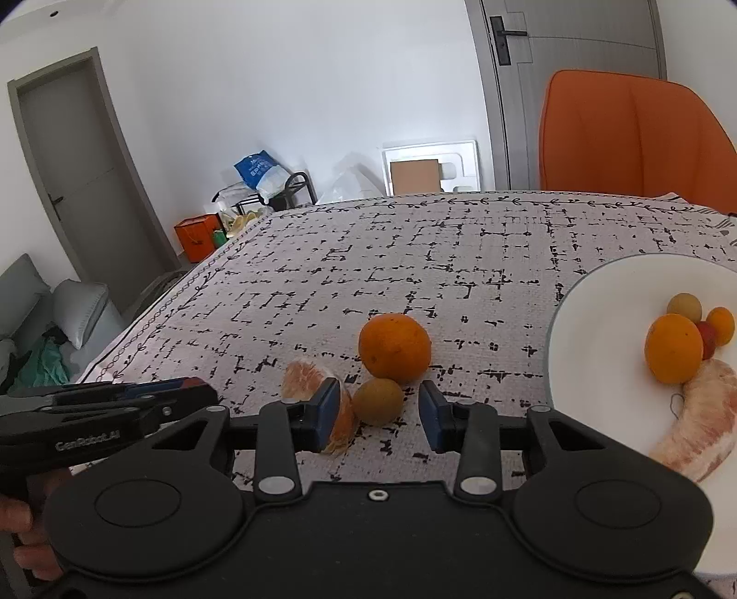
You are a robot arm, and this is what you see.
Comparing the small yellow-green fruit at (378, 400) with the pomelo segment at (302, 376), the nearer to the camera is the small yellow-green fruit.
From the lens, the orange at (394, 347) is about 0.185 m away.
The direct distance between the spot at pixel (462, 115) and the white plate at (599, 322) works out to 1.522 m.
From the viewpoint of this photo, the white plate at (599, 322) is 0.169 m away.
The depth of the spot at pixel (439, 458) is 0.159 m.
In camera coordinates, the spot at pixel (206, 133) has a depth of 1.851 m.
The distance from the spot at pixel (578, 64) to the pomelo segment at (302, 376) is 1.615 m.
